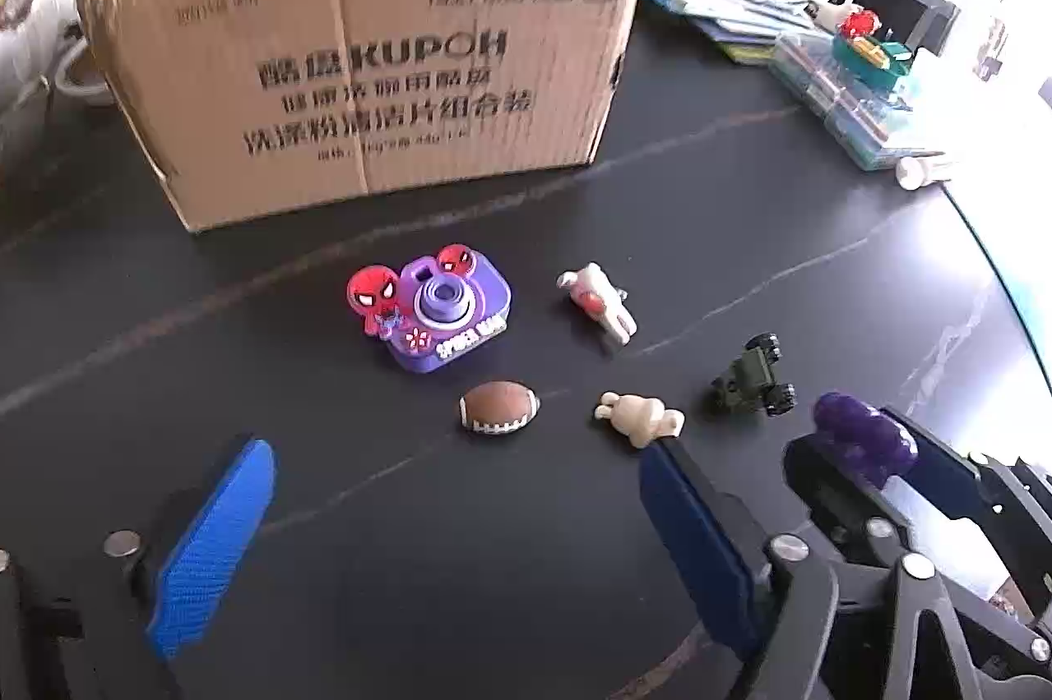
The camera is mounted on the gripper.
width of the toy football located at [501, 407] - 2 centimetres.
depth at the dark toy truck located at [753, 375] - 17 centimetres.
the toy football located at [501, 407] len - 3 centimetres.
